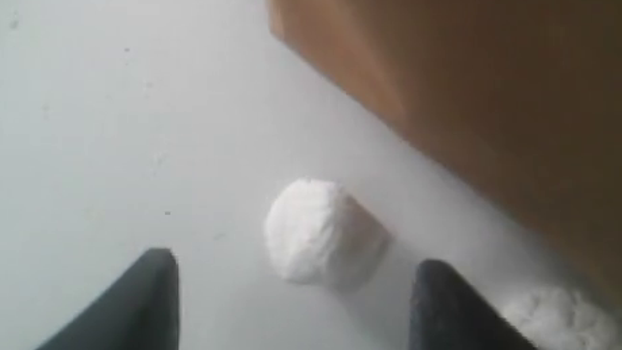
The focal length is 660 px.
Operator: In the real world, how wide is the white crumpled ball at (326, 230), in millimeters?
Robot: 26 millimeters
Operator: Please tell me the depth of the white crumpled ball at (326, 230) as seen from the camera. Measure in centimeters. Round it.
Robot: 13 centimeters
